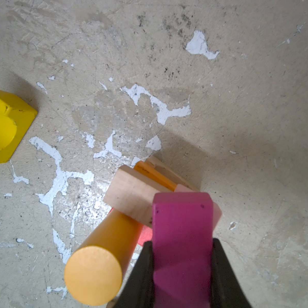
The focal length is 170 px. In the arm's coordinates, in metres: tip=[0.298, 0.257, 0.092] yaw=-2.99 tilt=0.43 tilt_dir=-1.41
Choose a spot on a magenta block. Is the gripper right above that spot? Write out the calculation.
Magenta block: at (182, 226)
Spot straight below the gripper: (175, 252)
Error right in the picture ≈ 0.003 m
Error up in the picture ≈ 0.019 m
Picture right, in the arm's axes = (cos(yaw), sin(yaw)) = (cos(-2.99), sin(-2.99)) = (-0.989, -0.151)
Picture up, in the arm's axes = (-sin(yaw), cos(yaw)) = (0.151, -0.989)
Move = error right * picture right + error up * picture up = 0.003 * (-0.989, -0.151) + 0.019 * (0.151, -0.989) = (0.000, -0.019) m
Target = tip + move = (0.298, 0.257) + (0.000, -0.019) = (0.298, 0.238) m
Distance to move = sqrt(0.000^2 + (-0.019)^2) = 0.019 m
Lined up (within 0.02 m)? 0.019 < 0.02, so yes
